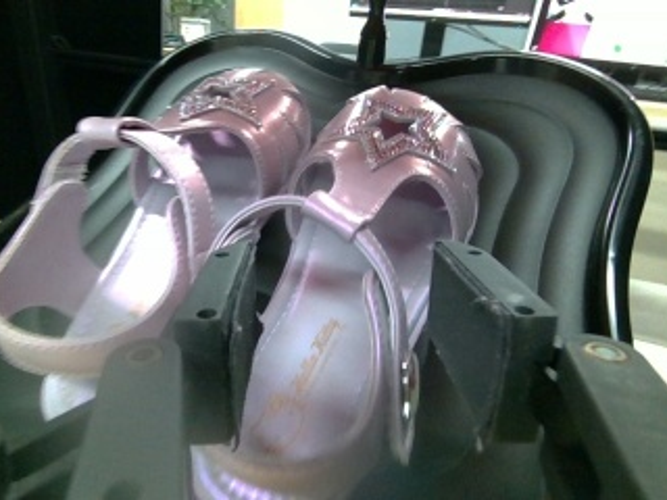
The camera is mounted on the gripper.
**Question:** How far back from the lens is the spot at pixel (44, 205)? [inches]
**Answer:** 5.5 inches.

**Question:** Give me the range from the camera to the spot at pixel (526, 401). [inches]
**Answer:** 3.0 inches.

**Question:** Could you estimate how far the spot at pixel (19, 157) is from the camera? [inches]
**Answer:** 51.4 inches.

